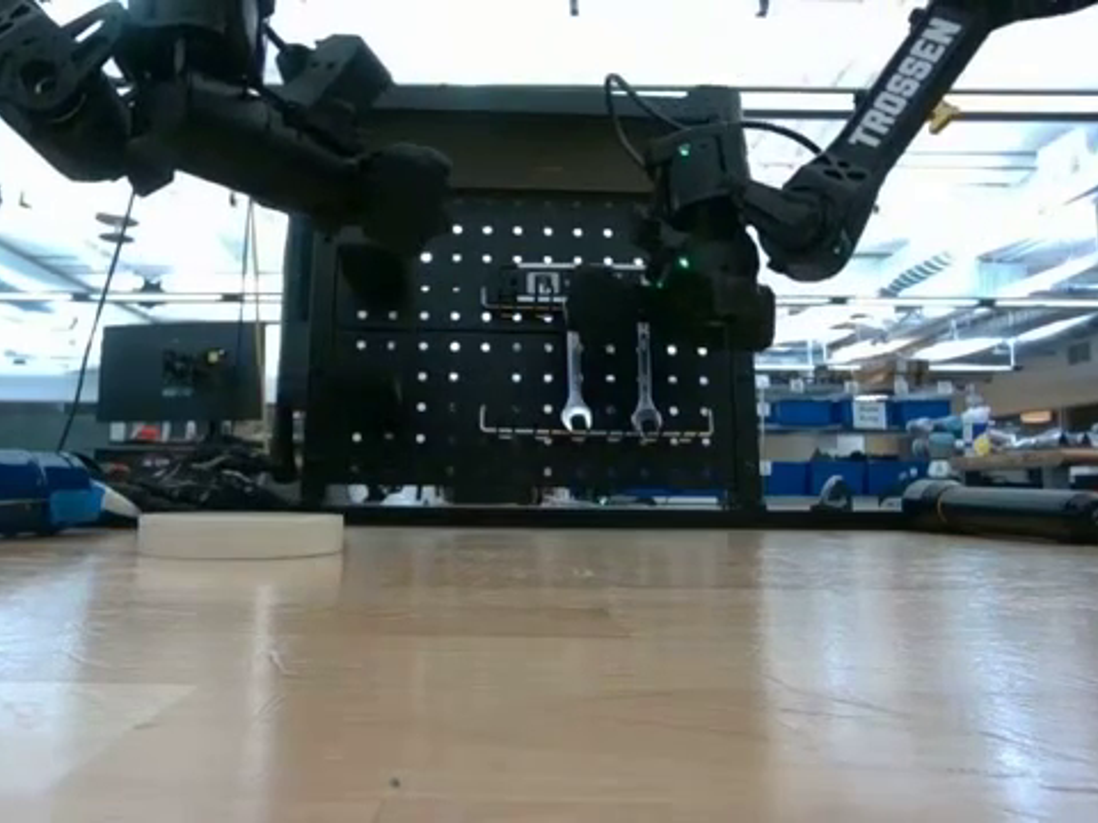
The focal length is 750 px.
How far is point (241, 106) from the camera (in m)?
0.417
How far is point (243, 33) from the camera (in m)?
0.422
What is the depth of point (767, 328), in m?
0.659
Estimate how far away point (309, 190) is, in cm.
46.0
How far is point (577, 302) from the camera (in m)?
0.648
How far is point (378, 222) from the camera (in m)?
0.442
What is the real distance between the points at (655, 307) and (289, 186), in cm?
32.3
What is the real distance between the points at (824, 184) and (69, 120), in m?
0.462
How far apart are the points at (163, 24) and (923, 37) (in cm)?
47.3
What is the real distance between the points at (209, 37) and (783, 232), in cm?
37.8
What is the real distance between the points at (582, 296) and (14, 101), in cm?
42.4
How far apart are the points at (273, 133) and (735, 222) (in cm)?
33.5
